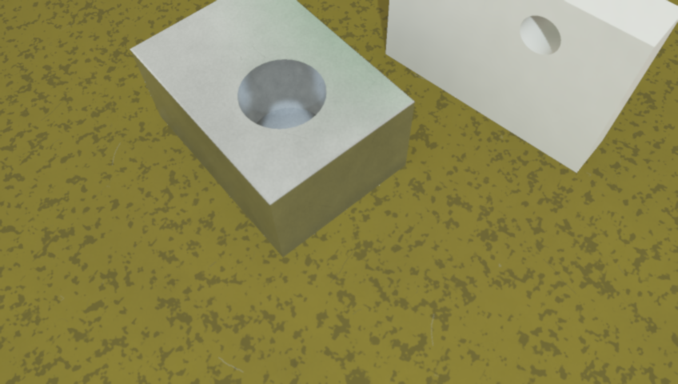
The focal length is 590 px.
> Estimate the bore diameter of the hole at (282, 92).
34 mm
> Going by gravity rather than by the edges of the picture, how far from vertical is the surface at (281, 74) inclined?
0°
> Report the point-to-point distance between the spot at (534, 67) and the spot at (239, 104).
114 mm
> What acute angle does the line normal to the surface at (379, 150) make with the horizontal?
0°
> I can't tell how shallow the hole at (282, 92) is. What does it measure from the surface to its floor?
30 mm
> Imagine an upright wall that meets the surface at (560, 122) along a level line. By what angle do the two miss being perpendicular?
90°
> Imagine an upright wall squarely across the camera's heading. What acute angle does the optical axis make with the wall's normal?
60°
